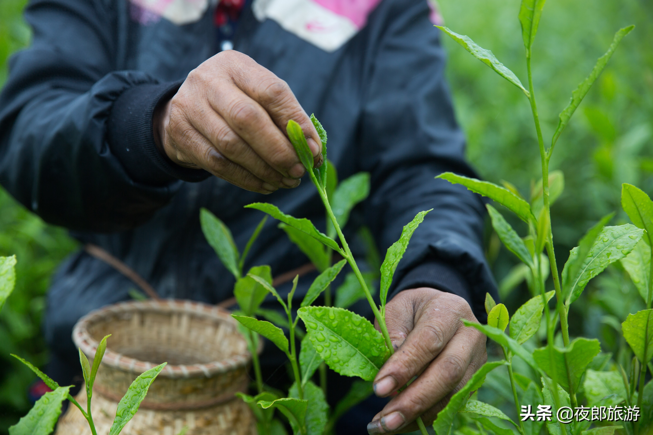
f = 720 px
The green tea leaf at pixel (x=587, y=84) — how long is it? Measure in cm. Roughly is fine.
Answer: 10 centimetres
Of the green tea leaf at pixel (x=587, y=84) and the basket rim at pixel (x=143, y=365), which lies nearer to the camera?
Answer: The green tea leaf
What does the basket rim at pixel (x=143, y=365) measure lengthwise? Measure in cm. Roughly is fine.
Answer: 19 centimetres
